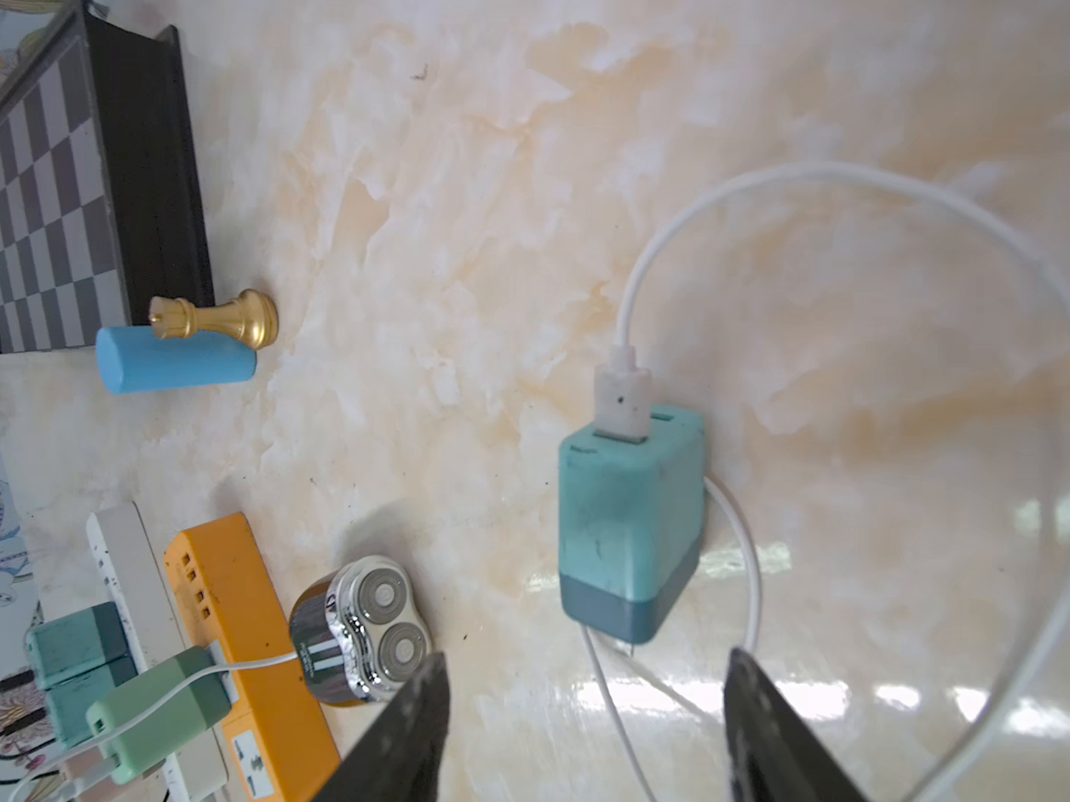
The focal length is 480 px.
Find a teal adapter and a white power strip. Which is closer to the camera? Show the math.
Teal adapter: pixel (632, 494), depth: about 10.5 cm
White power strip: pixel (192, 769), depth: about 36.1 cm
Compare the depths: 10.5 < 36.1
Closer: teal adapter
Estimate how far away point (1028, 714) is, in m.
0.109
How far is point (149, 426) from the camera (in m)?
0.358
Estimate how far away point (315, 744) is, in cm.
27.4
